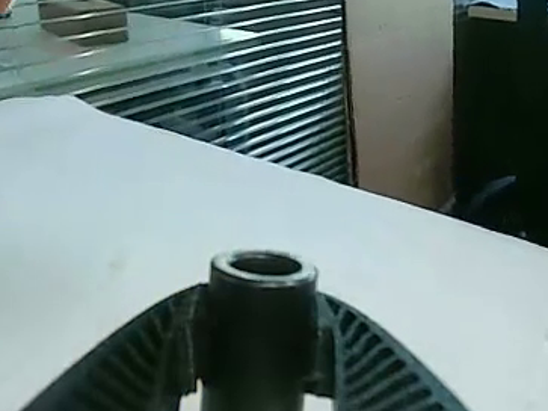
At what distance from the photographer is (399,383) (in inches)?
4.08

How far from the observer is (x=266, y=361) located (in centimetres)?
12.5

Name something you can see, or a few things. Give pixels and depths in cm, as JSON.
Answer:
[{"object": "black cylindrical sleeve", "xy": [257, 360], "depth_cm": 12.4}]

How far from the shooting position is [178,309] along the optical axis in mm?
127

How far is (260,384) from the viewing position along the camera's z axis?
0.412 ft

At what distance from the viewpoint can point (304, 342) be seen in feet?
0.41

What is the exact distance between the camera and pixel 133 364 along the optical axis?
0.11 m

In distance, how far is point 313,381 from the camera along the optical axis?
127 millimetres

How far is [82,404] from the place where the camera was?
3.88 inches
